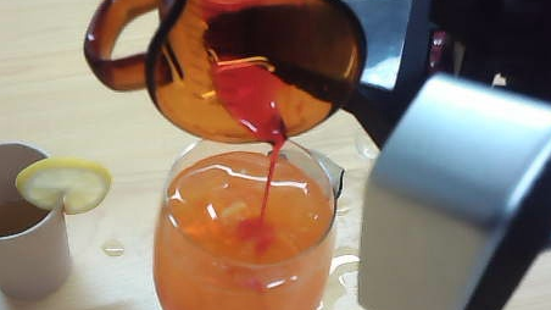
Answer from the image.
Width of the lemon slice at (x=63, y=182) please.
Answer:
About 0.053m
